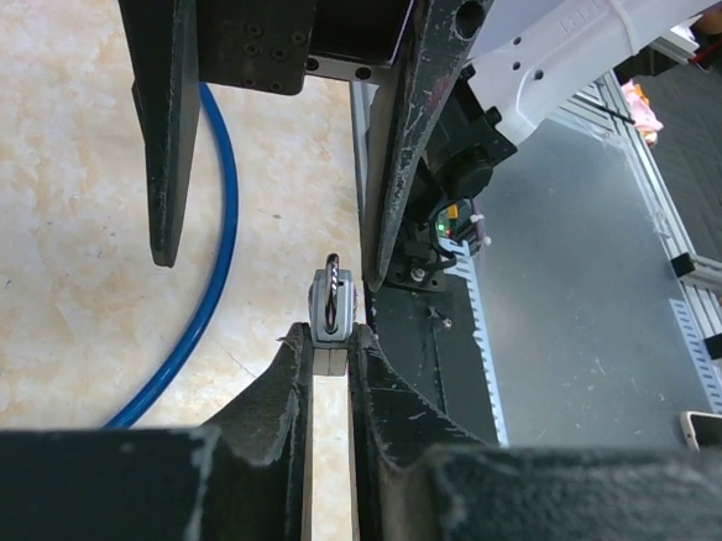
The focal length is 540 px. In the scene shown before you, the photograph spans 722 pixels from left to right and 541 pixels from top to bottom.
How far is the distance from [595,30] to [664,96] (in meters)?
3.860

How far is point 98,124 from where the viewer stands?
0.426m

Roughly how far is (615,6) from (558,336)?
0.328 meters

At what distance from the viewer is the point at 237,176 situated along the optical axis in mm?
473

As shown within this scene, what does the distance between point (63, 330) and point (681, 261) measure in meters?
0.784

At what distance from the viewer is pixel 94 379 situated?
33.5 centimetres

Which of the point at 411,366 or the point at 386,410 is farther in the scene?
the point at 411,366

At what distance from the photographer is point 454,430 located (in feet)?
0.266

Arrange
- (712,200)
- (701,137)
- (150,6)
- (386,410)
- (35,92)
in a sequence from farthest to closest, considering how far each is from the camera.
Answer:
(701,137), (712,200), (35,92), (150,6), (386,410)

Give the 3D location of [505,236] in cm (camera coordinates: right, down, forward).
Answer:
(16.5, -3.9, 62.3)

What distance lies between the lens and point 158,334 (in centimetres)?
37.0

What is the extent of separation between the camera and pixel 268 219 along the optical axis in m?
0.469

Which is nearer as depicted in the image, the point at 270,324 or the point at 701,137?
the point at 270,324

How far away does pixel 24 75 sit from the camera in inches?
16.21

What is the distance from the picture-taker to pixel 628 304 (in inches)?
26.87

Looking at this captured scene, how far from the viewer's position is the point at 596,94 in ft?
3.126

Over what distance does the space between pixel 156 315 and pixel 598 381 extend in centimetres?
45.8

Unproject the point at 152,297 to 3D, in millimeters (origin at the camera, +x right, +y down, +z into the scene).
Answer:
(-152, 19, 381)

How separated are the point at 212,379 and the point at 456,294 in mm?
261

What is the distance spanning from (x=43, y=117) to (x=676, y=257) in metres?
0.806

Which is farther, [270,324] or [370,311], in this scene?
[370,311]

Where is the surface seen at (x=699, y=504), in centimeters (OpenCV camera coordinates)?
(2.0, 1.4, 3.3)

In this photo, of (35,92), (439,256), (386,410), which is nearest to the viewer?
(386,410)
